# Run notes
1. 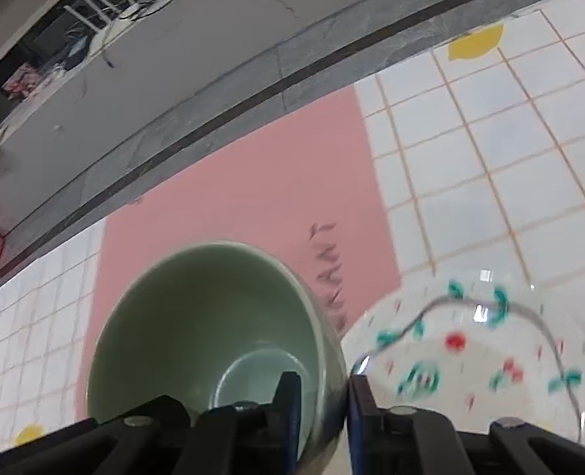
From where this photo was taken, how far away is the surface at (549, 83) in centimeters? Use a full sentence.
The photo places the surface at (549, 83) at a depth of 30.0 cm.
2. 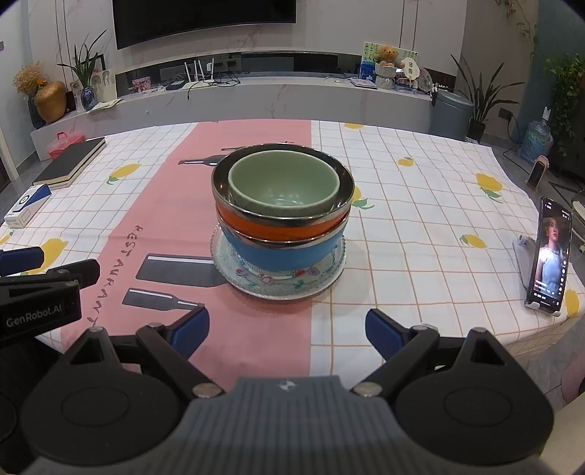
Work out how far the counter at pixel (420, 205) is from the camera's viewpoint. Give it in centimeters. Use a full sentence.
The range from the camera to the counter at pixel (420, 205) is 40.8 cm.
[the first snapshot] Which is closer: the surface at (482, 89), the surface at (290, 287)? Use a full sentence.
Of the surface at (482, 89) and the surface at (290, 287), nearest the camera position is the surface at (290, 287).
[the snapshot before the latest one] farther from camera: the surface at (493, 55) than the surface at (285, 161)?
No.
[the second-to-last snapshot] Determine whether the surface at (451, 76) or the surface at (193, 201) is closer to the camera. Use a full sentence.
Between the surface at (451, 76) and the surface at (193, 201), the lens is nearest to the surface at (451, 76).
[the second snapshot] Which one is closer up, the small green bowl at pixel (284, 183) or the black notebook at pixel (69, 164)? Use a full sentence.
From the camera's viewpoint, the closer of the small green bowl at pixel (284, 183) and the black notebook at pixel (69, 164) is the small green bowl.
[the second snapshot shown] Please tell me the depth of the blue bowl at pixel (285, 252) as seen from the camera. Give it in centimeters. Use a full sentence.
The depth of the blue bowl at pixel (285, 252) is 22.0 cm.
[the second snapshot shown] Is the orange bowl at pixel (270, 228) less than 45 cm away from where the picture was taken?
Yes.
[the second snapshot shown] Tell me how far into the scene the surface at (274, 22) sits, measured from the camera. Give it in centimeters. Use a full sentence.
The range from the camera to the surface at (274, 22) is 123.0 cm.
